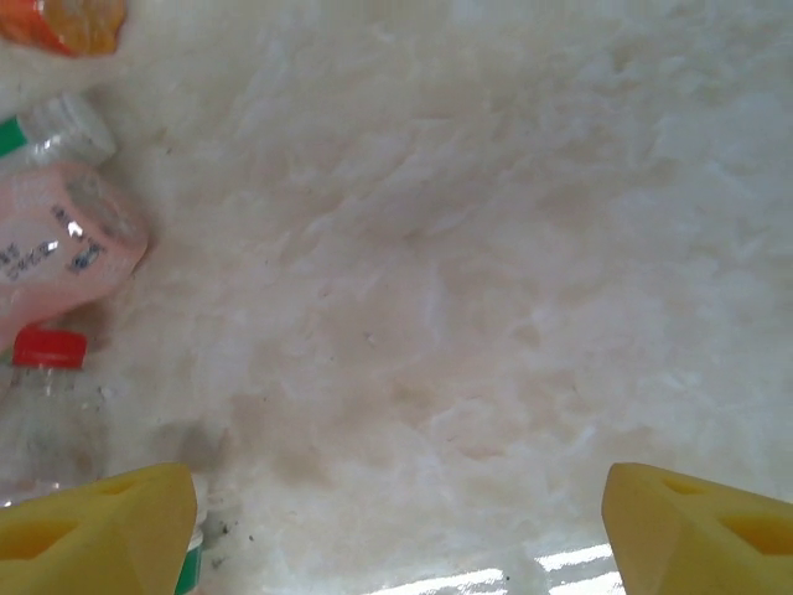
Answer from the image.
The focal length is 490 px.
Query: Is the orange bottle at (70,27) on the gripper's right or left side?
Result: For the orange bottle at (70,27), it's left.
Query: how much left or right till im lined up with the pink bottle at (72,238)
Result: I'd say 5.9 inches to the left.
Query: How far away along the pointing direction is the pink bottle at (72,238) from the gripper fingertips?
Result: Close to 5.8 inches.
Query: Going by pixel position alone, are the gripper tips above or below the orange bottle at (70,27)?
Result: In the image, the gripper tips are below the orange bottle at (70,27).
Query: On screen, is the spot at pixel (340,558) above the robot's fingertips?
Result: No.
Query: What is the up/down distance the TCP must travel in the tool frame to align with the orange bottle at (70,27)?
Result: Target offset 3.7 inches up.
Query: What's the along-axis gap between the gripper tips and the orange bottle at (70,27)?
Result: 9.5 inches in the pointing direction.
